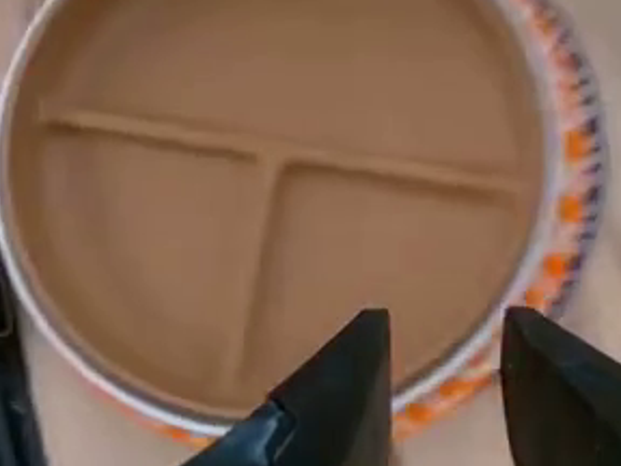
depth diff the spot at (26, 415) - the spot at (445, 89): 6.2 cm
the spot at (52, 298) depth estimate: 24.5 cm
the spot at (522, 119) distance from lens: 23.2 cm
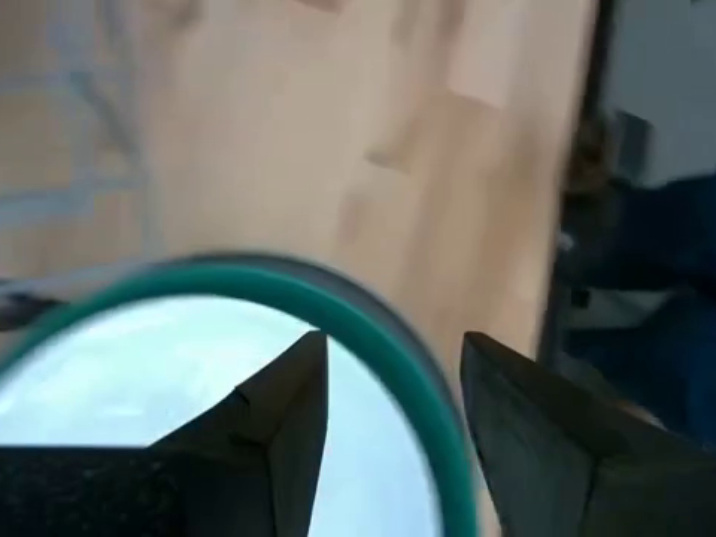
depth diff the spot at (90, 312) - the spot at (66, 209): -5.4 cm
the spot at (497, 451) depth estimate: 8.4 cm
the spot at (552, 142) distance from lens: 34.9 cm
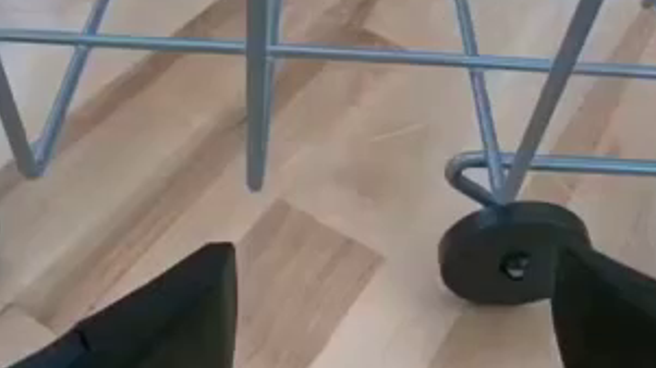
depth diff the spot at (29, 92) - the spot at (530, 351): 5.6 cm
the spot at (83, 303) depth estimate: 22.3 cm
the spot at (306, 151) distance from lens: 27.2 cm
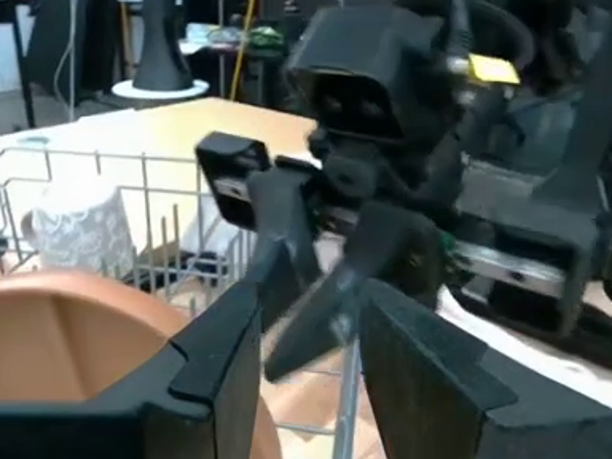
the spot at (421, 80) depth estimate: 19.8 cm
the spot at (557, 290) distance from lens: 20.0 cm
